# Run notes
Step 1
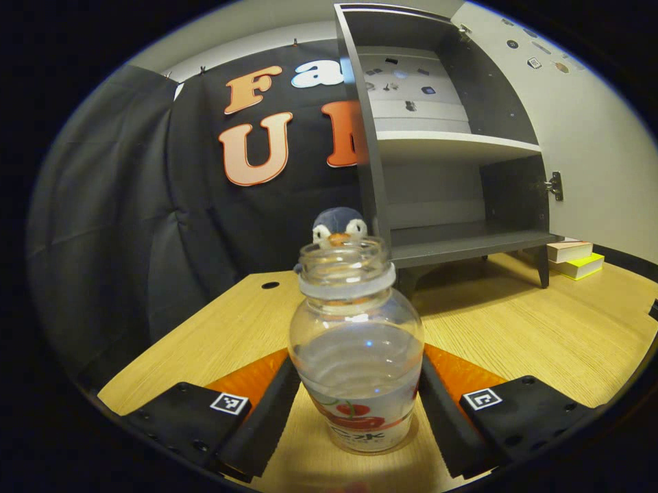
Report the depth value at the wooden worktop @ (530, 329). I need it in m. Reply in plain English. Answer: The distance from the camera to the wooden worktop @ (530, 329) is 0.216 metres.
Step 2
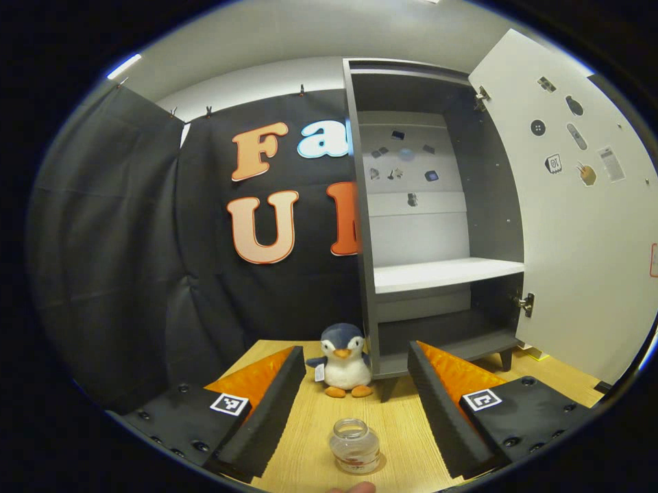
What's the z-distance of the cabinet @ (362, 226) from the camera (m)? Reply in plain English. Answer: The image puts the cabinet @ (362, 226) at a depth of 0.358 metres.
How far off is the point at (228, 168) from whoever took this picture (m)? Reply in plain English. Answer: Measured from the camera, the point at (228, 168) is 0.898 metres away.
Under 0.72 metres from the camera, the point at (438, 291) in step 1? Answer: Yes.
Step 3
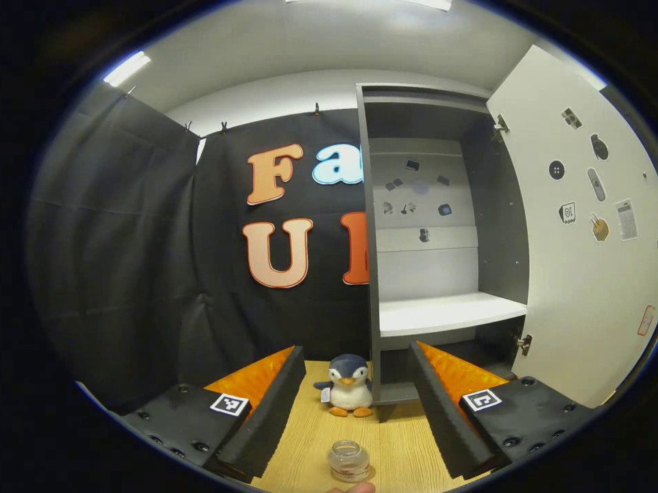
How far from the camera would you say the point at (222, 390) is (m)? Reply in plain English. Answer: The distance from the camera to the point at (222, 390) is 0.083 metres.
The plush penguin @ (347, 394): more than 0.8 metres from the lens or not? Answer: No.
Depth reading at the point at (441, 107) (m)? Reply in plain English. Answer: The distance between the lens and the point at (441, 107) is 0.402 metres.
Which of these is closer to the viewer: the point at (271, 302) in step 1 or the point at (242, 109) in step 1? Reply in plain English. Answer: In the comparison between the point at (271, 302) in step 1 and the point at (242, 109) in step 1, the closer to the camera is the point at (271, 302) in step 1.
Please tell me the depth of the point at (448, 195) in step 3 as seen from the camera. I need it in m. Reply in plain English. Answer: The camera depth at the point at (448, 195) in step 3 is 0.613 metres.
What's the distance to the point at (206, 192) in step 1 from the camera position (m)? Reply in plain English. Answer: In camera coordinates, the point at (206, 192) in step 1 has a depth of 0.823 metres.
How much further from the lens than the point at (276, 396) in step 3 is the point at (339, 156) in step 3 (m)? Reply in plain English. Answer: Taking the point at (276, 396) in step 3 as the reference, the point at (339, 156) in step 3 is farther away by 0.814 metres.
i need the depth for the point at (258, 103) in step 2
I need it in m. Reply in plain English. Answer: The camera depth at the point at (258, 103) in step 2 is 0.904 metres.
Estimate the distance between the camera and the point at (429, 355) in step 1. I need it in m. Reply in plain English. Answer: The point at (429, 355) in step 1 has a depth from the camera of 0.111 metres.
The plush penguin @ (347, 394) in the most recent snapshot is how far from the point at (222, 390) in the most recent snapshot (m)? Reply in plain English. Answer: Taking depth into account, the point at (222, 390) in the most recent snapshot and the plush penguin @ (347, 394) in the most recent snapshot are 0.532 metres apart.
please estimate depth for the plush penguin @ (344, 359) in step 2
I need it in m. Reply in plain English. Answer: From where the picture was taken, the plush penguin @ (344, 359) in step 2 is about 0.469 metres away.
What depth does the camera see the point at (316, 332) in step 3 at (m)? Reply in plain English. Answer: The range from the camera to the point at (316, 332) in step 3 is 0.849 metres.
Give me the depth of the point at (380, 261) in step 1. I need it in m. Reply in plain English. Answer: From the look of it, the point at (380, 261) in step 1 is 0.093 metres from the camera.
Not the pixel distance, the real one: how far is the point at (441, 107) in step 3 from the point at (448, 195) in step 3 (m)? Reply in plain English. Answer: Straight-line distance, the point at (441, 107) in step 3 to the point at (448, 195) in step 3: 0.324 metres.
